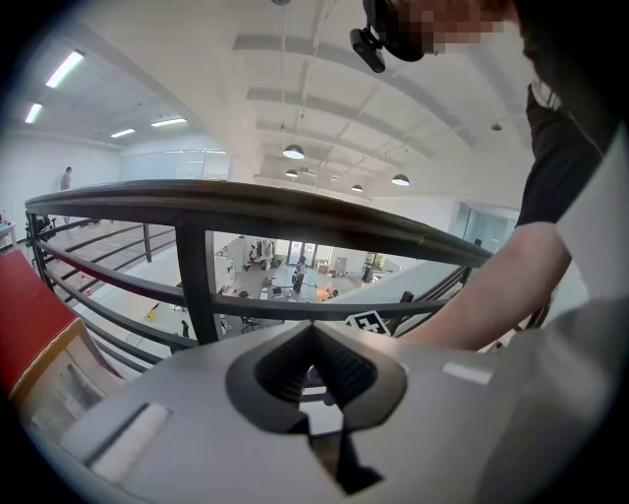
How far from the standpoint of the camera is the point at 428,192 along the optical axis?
12.642 feet

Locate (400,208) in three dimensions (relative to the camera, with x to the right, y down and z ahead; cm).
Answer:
(340.7, -169.6, 519.4)

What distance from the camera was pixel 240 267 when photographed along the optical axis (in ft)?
24.103

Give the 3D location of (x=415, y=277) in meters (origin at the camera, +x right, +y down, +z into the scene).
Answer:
(1.860, 0.458, 2.384)

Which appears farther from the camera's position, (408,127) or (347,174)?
(347,174)

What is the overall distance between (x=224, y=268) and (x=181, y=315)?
7.469ft

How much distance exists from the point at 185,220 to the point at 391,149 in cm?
570.7

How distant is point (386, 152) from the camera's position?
4.135 m

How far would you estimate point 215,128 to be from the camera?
2.032 metres

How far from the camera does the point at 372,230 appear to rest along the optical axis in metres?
0.238

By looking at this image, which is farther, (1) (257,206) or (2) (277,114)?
(2) (277,114)

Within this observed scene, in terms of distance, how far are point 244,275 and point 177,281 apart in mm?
5317

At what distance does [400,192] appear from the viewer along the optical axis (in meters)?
4.930

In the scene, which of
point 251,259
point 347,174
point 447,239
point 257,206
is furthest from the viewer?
point 251,259

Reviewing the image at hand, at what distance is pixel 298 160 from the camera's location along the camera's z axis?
6087 millimetres

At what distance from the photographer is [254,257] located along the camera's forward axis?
302.37 inches

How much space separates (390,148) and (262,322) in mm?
6632

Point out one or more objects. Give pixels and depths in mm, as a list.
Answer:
- handrail (295, 210): 210 mm
